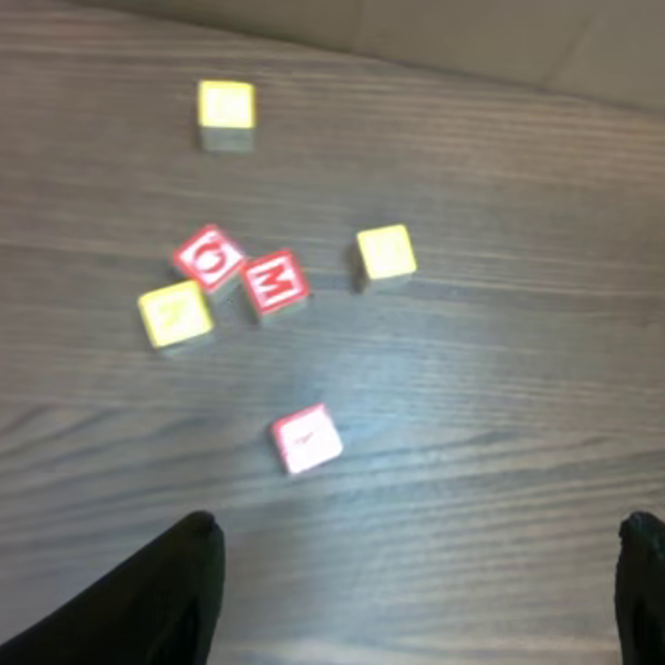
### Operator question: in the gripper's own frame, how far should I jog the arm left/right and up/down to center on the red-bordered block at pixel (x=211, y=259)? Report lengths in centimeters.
left 11.0 centimeters; down 3.6 centimeters

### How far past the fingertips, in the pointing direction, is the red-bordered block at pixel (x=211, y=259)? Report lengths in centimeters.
approx. 24.2 centimeters

